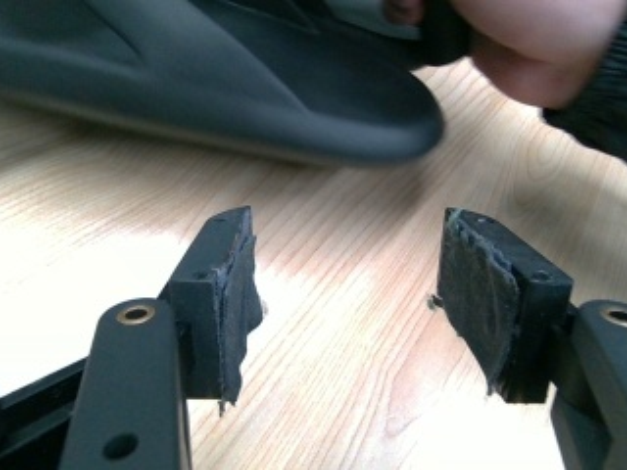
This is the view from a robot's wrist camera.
the spot at pixel (443,141) camera distance: 28.1 cm
the spot at pixel (14,333) depth value: 15.2 cm
the spot at pixel (145,83) z-depth: 16.7 cm
camera range to the spot at pixel (600,316): 7.1 cm
the spot at pixel (300,427) range from camera: 16.9 cm
